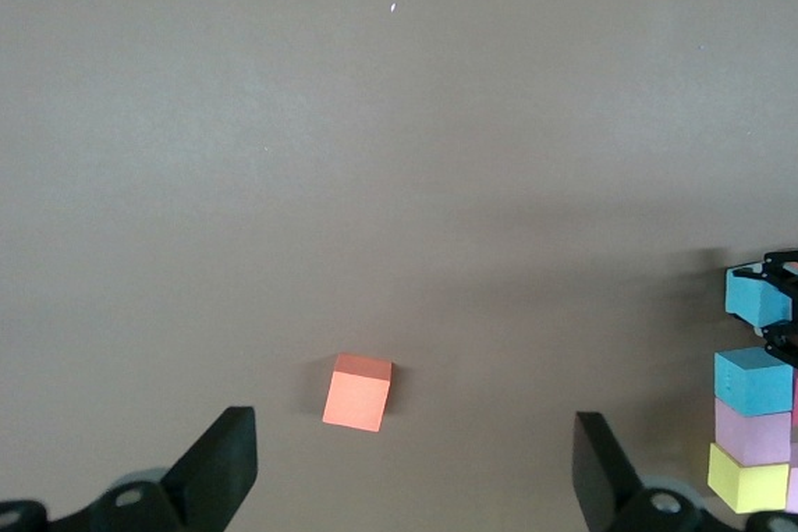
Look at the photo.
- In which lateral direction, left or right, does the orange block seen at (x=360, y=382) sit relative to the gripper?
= left
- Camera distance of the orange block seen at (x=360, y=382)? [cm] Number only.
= 58.2
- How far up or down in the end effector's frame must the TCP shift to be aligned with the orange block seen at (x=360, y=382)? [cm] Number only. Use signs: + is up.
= -13.2
